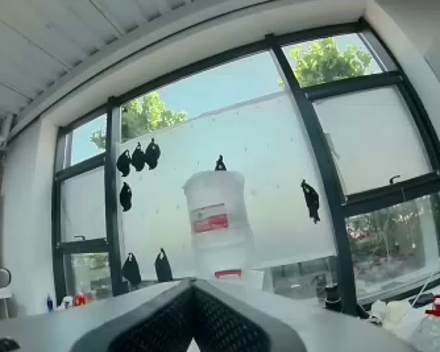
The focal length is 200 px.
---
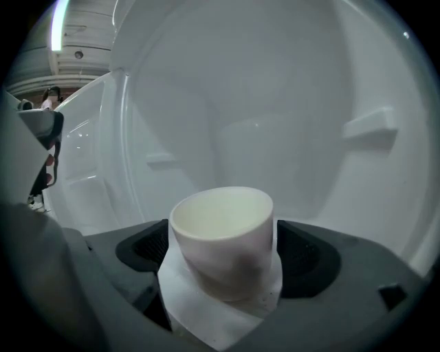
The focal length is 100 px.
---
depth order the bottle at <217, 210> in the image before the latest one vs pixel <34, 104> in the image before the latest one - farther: pixel <34, 104> in the image before the latest one
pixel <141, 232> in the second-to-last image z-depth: 1.61 meters
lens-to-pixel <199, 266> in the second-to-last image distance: 0.81 meters
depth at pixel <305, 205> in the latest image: 0.17 meters
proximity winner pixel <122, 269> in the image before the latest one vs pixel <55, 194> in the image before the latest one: pixel <122, 269> in the image before the latest one
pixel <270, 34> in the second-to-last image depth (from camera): 1.62 meters
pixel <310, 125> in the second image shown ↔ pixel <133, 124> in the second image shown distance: 0.30 meters
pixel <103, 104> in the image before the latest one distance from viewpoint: 2.10 meters
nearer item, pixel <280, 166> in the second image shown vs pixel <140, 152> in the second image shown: pixel <140, 152> in the second image shown
